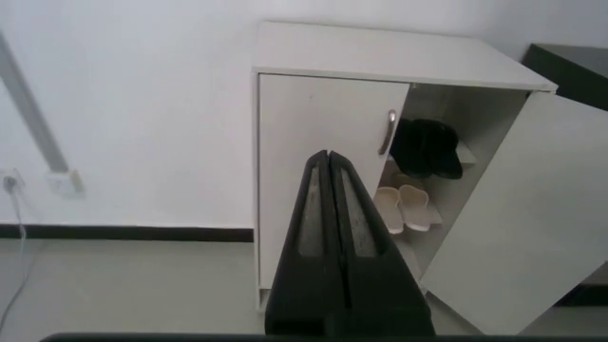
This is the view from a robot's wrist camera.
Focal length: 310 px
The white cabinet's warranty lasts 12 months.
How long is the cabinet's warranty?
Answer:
12 months
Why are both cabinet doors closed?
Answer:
They aren't; the right door is open.
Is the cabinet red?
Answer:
No, it's white.
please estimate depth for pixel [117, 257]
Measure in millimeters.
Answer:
694 mm
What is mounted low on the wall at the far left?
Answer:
A power outlet with a cord plugged in.
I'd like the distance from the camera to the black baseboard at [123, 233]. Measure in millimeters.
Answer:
709 mm
